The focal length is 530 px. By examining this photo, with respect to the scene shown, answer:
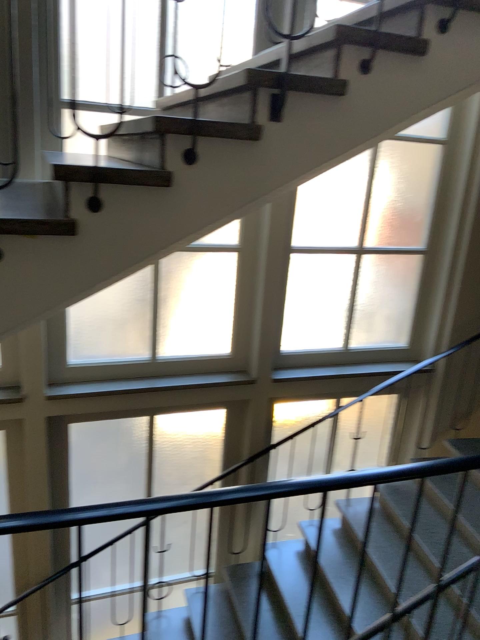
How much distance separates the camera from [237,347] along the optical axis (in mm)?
4145

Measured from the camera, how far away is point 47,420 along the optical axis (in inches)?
147

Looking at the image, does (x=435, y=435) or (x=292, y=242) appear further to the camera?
(x=435, y=435)

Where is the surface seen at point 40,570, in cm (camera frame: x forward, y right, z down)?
(400, -150, 193)

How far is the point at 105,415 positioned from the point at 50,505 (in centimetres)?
87

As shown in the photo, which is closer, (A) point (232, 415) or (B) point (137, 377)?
(B) point (137, 377)

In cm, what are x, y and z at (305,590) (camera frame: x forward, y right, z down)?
(387, 48, 201)

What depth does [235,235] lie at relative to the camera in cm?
394

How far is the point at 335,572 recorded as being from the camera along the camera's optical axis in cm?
383

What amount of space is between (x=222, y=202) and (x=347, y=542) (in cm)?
317

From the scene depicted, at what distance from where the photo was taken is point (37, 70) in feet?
10.3

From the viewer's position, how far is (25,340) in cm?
352

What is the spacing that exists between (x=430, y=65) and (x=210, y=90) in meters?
0.81

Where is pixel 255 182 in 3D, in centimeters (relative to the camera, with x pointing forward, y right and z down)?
(180, 5, -44)

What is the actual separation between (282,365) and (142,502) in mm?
3189

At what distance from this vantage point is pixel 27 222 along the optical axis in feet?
5.33

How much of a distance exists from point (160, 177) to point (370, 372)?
3.24 metres

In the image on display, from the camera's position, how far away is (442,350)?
15.0 ft

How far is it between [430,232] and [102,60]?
282 cm

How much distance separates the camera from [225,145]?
173 centimetres

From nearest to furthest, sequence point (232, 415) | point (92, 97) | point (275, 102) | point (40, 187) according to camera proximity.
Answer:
point (275, 102)
point (40, 187)
point (92, 97)
point (232, 415)

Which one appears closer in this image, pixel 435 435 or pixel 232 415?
pixel 232 415

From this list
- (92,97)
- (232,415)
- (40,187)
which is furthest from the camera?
(232,415)
